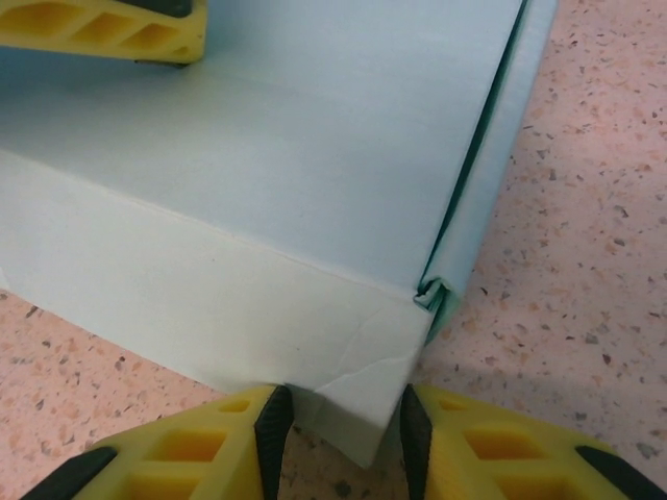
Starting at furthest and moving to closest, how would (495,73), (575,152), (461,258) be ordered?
(575,152)
(495,73)
(461,258)

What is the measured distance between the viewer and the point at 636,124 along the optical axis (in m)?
0.133

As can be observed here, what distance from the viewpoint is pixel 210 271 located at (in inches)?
3.18

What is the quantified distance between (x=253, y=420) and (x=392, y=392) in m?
0.026

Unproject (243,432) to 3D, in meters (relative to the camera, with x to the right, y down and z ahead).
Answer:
(-0.015, 0.030, 0.068)

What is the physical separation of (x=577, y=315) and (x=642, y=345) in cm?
1.6

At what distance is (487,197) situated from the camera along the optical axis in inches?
3.09

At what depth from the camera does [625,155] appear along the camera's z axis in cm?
12.9

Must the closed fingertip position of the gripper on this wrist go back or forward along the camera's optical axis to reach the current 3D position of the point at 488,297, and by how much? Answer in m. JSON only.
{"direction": "forward", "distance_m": 0.019}

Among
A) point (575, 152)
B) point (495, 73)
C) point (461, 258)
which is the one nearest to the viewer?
point (461, 258)

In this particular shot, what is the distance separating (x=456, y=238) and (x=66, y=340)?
112mm

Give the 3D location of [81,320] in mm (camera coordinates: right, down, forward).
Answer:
(-72, 19, 114)

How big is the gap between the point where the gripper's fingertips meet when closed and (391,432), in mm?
17

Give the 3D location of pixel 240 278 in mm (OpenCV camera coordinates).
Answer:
(-18, 5, 79)

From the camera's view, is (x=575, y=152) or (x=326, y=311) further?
(x=575, y=152)

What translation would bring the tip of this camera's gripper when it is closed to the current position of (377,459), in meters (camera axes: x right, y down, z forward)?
(0.009, 0.015, 0.004)

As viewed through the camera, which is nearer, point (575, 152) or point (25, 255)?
point (25, 255)

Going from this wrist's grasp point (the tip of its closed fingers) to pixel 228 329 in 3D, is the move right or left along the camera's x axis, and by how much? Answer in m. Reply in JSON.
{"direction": "left", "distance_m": 0.025}

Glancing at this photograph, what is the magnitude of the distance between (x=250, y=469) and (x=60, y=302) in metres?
0.082

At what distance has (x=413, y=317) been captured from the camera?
6.7 centimetres

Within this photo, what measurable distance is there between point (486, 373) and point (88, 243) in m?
0.101

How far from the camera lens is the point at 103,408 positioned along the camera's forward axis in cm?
10.7

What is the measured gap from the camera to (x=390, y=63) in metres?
0.096

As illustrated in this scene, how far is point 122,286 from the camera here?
3.79 inches

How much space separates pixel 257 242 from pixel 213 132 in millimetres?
30

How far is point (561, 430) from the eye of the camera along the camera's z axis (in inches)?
2.65

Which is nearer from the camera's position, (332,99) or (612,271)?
(332,99)
